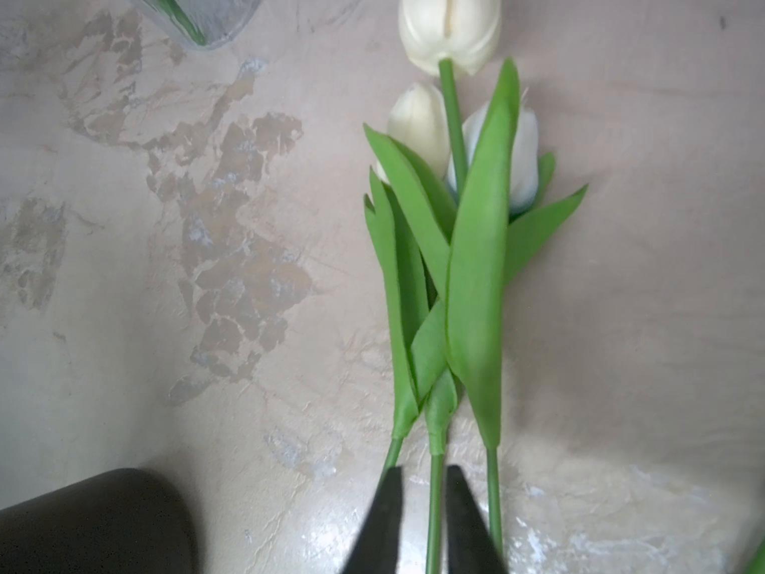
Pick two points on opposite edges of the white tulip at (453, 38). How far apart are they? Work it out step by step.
Actual size ~ 3.7 cm
Edge pixels: (401, 38), (498, 38)
Size in the image = 498 - 401 = 97 px
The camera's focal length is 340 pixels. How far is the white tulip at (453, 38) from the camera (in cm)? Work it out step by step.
Distance = focal length * actual size / size in the image = 340 * 3.7 / 97 = 13.0 cm
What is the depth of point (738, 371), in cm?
11.8
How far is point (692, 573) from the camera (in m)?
0.116
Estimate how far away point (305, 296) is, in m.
0.179
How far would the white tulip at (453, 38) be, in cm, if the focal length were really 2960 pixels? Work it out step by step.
Distance = focal length * actual size / size in the image = 2960 * 3.7 / 97 = 112.9 cm
